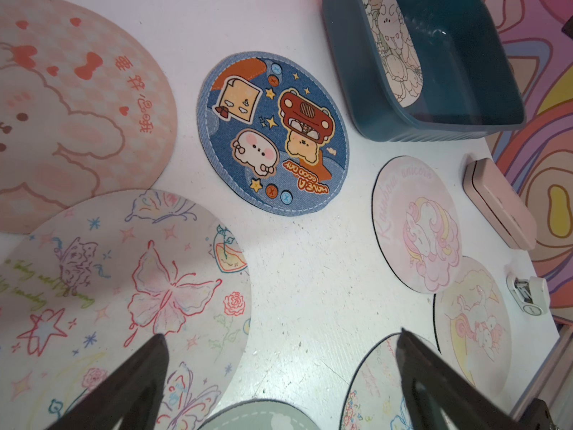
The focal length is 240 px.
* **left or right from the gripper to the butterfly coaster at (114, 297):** Left
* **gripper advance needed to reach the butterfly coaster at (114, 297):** 6.6 centimeters
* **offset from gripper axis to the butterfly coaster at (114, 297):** Left: 11.9 centimeters; down: 4.2 centimeters
